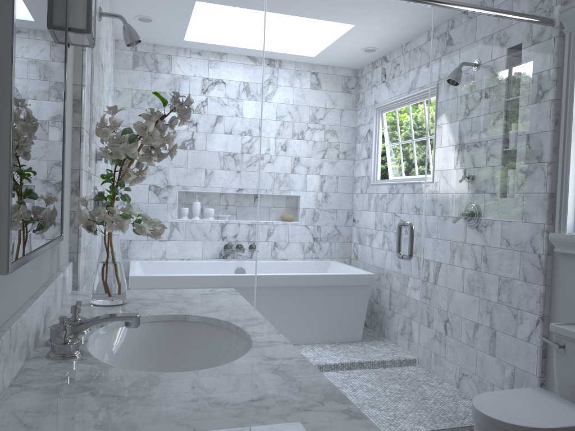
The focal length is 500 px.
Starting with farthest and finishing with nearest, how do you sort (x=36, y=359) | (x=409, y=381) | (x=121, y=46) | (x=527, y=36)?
(x=121, y=46)
(x=527, y=36)
(x=409, y=381)
(x=36, y=359)

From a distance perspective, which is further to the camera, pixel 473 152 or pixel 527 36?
pixel 527 36

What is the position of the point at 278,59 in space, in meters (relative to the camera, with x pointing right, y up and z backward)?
(-0.12, 2.23, -7.11)

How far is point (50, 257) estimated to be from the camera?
1491 mm

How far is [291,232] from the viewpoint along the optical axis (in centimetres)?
621

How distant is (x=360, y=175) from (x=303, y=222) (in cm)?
104

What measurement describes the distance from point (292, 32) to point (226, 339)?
638 centimetres

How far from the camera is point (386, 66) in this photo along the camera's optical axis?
694cm

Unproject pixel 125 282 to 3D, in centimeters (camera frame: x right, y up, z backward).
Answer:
(-55, -23, -169)

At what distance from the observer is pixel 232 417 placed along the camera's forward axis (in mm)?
846

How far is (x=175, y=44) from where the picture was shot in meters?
6.93

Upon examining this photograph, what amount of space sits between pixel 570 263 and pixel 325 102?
16.2 ft

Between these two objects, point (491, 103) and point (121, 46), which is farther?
point (121, 46)

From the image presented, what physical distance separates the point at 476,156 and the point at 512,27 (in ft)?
6.17

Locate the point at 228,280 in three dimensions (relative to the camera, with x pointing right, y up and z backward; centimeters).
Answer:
(-61, -68, -517)

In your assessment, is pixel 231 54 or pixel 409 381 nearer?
pixel 409 381

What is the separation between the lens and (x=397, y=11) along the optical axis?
253 inches

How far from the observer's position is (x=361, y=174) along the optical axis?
6.62 meters

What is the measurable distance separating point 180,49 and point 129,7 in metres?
0.85

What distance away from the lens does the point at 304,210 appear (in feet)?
20.8

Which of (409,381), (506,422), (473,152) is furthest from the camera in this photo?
(473,152)

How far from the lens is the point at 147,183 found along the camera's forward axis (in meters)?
6.30

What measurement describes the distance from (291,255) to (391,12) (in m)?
3.39
